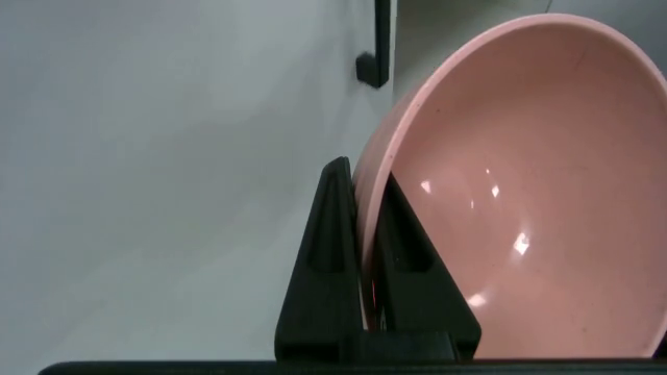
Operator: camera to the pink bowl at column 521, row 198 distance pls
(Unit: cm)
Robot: about 15cm
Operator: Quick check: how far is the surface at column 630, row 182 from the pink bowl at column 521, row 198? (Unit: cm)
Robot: about 4cm
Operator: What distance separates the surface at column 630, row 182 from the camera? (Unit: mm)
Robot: about 131mm
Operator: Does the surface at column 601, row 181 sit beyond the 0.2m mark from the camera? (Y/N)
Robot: N
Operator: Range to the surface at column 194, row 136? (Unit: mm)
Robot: about 153mm
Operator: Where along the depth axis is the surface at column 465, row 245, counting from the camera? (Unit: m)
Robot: about 0.16m
